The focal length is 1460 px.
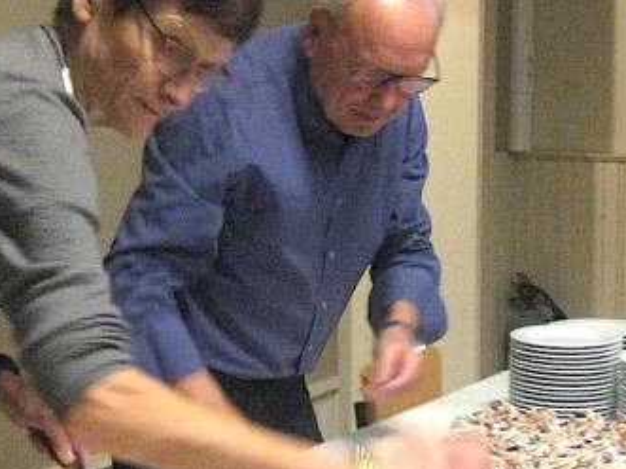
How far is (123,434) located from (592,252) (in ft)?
13.5

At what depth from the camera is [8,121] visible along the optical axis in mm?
1402

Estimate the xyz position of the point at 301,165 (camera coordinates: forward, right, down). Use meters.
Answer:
(2.27, -0.02, -0.11)

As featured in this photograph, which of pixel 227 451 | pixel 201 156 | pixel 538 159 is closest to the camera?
pixel 227 451

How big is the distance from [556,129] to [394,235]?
2.95m

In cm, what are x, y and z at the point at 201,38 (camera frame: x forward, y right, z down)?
(152, -11, -20)

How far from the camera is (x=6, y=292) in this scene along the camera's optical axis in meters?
1.35

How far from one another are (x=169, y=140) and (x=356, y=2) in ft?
1.15

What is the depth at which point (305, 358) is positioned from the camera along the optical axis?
239 cm

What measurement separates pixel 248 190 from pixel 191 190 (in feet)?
0.32

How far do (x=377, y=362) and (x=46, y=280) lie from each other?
1086 millimetres

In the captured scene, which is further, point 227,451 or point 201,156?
point 201,156

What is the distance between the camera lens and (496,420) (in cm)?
239

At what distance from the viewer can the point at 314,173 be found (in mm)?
2286

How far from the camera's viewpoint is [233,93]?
226cm

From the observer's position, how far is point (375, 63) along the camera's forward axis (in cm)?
213

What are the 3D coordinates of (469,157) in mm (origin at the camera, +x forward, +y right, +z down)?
(5204, 560, -274)

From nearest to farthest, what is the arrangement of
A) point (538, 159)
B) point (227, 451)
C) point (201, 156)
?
point (227, 451) < point (201, 156) < point (538, 159)

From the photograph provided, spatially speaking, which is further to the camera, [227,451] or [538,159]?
[538,159]

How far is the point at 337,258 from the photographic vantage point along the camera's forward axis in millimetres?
2372

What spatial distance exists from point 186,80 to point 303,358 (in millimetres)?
907

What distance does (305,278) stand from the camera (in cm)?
231
